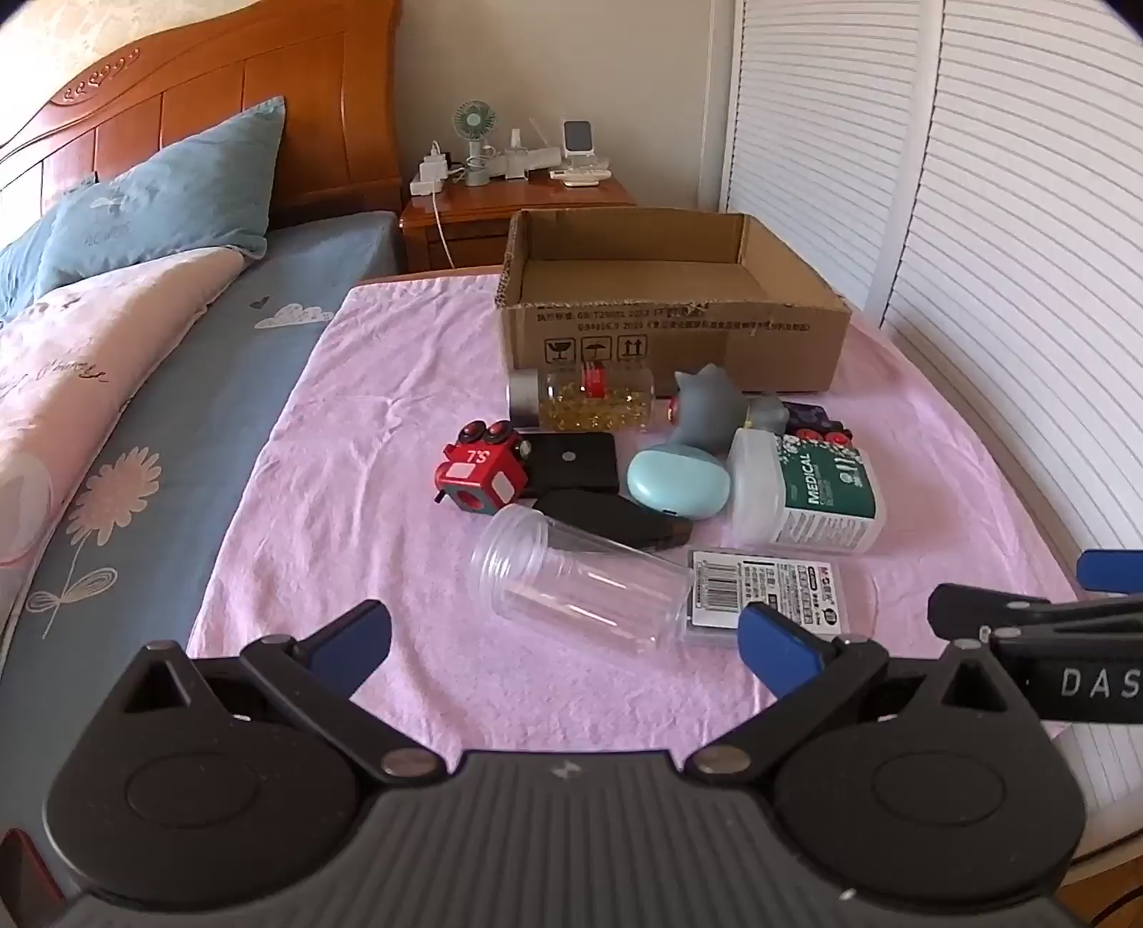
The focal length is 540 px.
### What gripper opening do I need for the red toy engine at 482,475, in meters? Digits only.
0.050

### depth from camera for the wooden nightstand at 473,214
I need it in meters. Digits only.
0.931

